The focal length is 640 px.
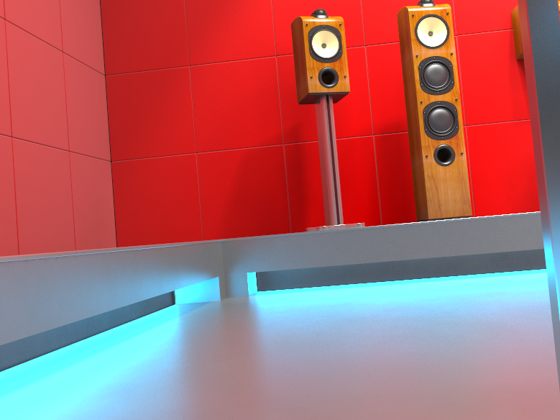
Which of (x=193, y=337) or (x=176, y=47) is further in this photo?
(x=176, y=47)

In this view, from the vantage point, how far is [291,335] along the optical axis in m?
1.58

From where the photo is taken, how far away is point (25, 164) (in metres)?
2.79

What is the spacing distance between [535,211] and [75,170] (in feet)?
7.85

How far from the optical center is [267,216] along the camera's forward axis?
3546 mm

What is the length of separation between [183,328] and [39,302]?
0.68 m

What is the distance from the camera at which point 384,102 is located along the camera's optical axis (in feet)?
11.4

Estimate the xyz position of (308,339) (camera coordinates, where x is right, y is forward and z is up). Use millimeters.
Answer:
(68, 1491, -302)

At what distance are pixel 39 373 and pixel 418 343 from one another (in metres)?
0.80

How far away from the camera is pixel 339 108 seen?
11.5 ft

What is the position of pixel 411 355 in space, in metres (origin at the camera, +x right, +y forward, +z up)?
(0.25, 1.20, -0.28)

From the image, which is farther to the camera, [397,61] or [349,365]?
[397,61]

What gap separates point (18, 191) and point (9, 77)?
48 cm

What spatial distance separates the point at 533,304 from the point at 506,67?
202cm

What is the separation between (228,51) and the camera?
3.61 meters

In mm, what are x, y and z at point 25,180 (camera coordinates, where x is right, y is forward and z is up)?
(-1085, 2777, 125)

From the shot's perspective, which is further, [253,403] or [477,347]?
[477,347]

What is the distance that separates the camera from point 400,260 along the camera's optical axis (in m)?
2.85

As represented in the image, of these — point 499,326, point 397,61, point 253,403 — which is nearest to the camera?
point 253,403

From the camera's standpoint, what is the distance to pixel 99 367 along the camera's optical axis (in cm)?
139

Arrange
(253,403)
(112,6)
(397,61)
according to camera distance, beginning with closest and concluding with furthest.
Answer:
(253,403)
(397,61)
(112,6)

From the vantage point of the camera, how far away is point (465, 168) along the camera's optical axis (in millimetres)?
2874

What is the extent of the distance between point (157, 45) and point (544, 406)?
10.7ft
